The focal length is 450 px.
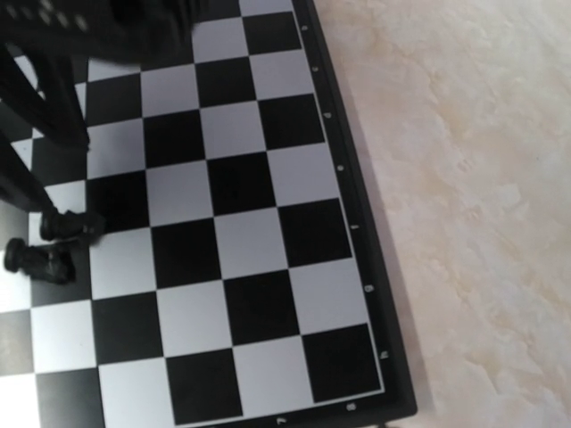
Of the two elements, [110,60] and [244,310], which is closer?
[110,60]

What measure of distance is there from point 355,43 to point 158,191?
15.8cm

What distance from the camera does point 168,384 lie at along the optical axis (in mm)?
195

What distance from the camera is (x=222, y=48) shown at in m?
0.26

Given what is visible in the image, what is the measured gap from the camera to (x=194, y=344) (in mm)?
202

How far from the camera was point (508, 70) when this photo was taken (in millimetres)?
278

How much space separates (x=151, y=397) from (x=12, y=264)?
0.297 ft

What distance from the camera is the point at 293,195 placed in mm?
227

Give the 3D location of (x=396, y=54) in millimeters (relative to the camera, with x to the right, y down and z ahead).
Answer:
(74, -102, 279)

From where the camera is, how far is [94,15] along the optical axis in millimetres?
88

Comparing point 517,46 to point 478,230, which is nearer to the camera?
point 478,230

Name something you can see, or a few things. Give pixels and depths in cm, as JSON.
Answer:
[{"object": "board", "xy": [241, 241], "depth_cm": 21.8}]

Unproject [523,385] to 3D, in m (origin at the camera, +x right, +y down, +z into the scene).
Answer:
(0.127, 0.090, 0.213)

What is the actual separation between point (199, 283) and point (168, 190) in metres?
0.05

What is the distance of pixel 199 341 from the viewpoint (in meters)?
0.20

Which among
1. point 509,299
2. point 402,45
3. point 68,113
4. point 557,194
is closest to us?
point 68,113

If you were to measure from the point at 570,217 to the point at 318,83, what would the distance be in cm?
17.0

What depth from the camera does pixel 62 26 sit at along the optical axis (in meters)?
0.09
